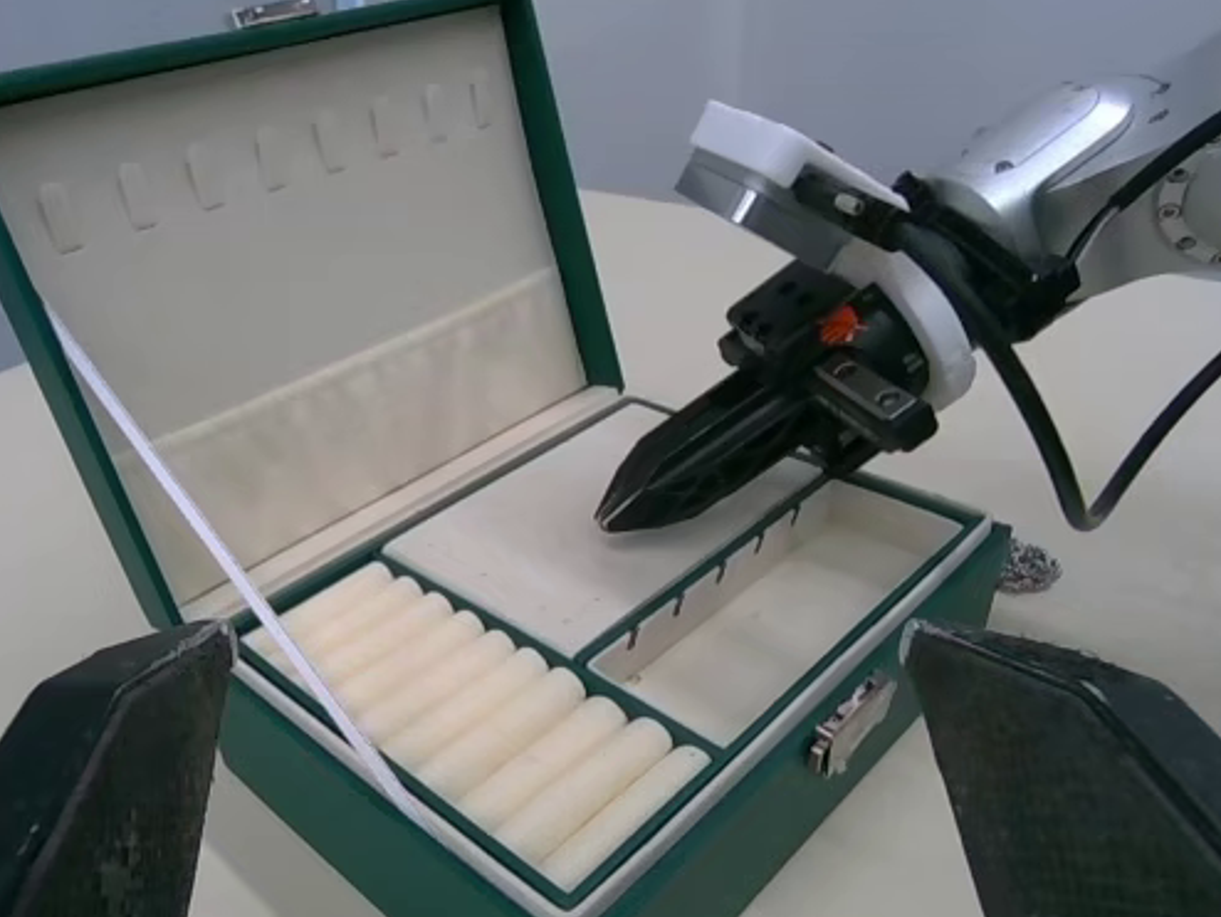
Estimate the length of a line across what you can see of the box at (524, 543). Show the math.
Real size ≈ 29.6 cm
Opposite edges: (98, 58), (793, 849)
Apparent size = √((793 - 98)² + (849 - 58)²) = 1053 px
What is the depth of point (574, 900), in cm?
21.0
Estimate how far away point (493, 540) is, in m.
0.331
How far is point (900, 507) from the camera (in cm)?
33.2
